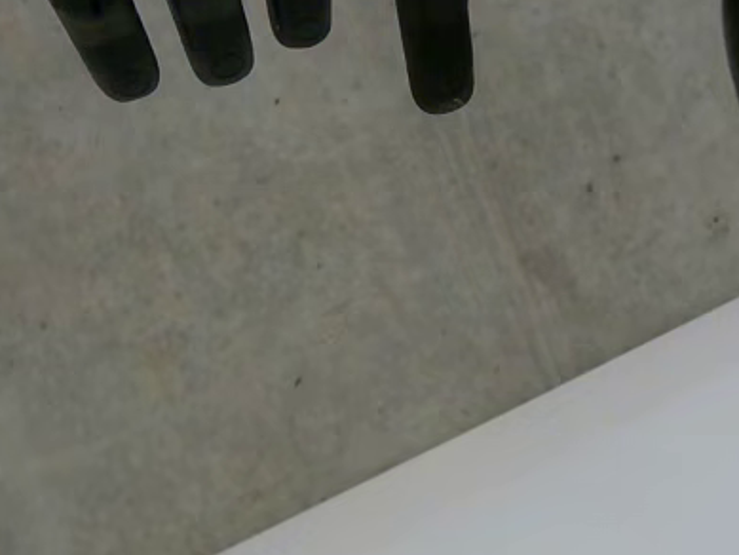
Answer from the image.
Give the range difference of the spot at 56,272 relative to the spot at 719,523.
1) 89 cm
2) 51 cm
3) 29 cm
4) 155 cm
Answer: 3) 29 cm
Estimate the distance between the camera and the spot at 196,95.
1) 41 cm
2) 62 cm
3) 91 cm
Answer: 2) 62 cm
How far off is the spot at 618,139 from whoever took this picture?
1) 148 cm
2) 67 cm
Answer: 2) 67 cm
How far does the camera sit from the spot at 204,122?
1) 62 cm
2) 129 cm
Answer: 1) 62 cm
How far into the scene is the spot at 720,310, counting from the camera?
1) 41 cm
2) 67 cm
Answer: 2) 67 cm
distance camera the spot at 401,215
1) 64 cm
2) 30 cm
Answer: 1) 64 cm
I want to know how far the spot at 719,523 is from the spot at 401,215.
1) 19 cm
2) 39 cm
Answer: 2) 39 cm
